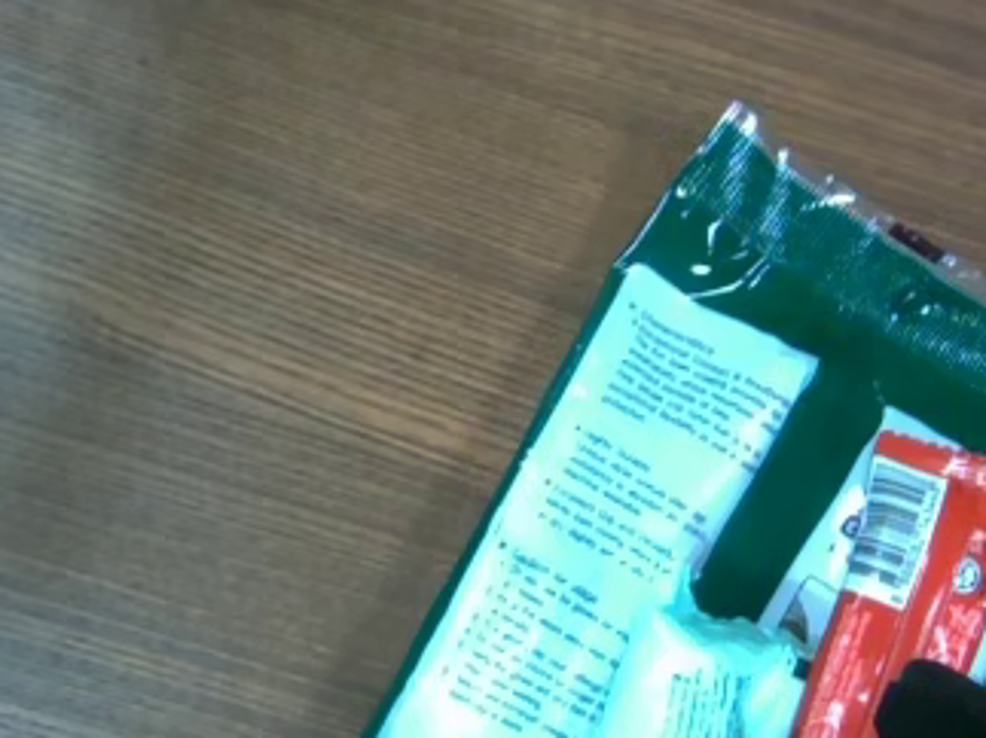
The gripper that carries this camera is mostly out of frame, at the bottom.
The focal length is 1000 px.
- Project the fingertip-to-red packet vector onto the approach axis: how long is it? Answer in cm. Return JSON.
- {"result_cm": 12.1}
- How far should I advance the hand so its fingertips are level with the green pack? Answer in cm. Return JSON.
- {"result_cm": 15.9}
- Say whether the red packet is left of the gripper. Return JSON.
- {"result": false}
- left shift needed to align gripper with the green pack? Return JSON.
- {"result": false}
